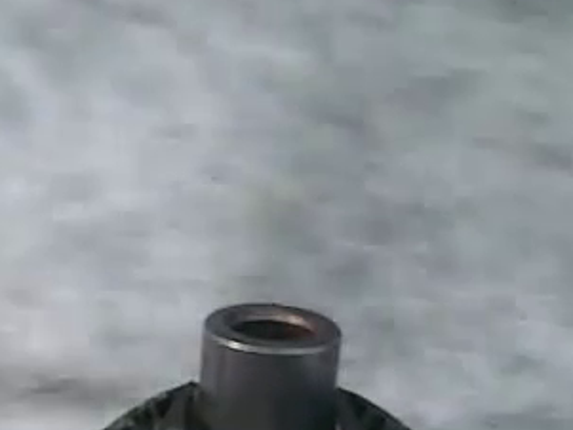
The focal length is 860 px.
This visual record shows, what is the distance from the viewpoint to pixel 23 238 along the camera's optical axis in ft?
0.472

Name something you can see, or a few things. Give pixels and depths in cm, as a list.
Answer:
- dark sleeve [267, 371]: 10.6 cm

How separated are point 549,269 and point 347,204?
34 mm

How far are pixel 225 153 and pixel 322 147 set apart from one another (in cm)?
1.5

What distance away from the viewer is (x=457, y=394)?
0.462 feet

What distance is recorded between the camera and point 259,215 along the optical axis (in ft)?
0.456

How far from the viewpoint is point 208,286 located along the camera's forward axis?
14.2cm

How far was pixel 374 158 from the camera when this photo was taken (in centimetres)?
13.5

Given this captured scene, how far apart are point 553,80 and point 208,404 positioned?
7.0 cm

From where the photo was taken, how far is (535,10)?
5.07 inches

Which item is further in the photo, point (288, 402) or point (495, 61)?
point (495, 61)

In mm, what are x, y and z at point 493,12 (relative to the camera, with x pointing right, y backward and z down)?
(31, -130, -30)

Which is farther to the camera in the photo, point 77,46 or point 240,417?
point 77,46

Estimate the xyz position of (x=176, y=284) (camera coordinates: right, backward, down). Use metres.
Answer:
(-0.018, -0.142, 0.012)

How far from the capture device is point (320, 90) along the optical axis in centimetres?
13.4

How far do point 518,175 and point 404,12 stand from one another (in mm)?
31

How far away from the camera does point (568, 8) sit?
128 millimetres
